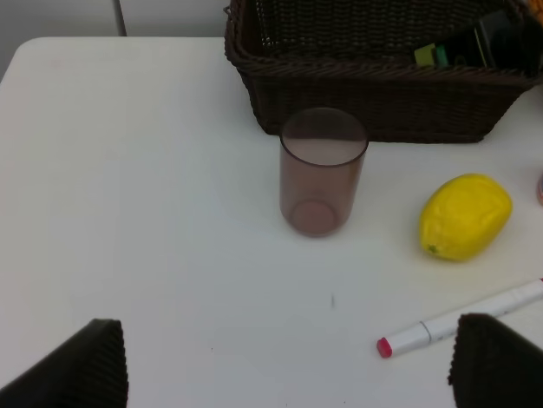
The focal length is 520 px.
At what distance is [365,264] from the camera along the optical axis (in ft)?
1.443

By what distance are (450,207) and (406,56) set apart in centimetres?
26.7

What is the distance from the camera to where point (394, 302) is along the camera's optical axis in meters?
0.416

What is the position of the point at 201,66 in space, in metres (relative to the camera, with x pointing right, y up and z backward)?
(-0.081, 0.160, -0.614)

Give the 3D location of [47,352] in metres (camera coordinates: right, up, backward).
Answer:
(-0.162, -0.107, -0.384)

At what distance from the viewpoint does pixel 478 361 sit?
10.9 cm

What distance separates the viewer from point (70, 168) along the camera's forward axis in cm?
50.4

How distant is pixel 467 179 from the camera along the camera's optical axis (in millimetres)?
432

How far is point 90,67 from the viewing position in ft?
1.995

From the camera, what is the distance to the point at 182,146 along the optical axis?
0.528 metres

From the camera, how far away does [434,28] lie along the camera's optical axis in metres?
0.594

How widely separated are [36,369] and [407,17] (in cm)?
58.0

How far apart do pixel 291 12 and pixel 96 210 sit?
0.312 m

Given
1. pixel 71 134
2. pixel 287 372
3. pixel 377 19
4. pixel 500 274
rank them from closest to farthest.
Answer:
pixel 287 372 → pixel 500 274 → pixel 71 134 → pixel 377 19

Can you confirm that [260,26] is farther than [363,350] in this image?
Yes

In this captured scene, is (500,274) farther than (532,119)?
No

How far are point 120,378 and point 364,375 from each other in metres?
0.289

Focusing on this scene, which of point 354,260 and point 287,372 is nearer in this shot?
point 287,372

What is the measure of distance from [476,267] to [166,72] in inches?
15.38

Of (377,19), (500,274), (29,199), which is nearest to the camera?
(500,274)

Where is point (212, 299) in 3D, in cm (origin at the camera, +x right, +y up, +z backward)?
(-4.7, -7.5, -41.4)

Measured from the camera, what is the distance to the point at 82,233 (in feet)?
1.492

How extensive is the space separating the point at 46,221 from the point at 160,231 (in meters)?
0.099
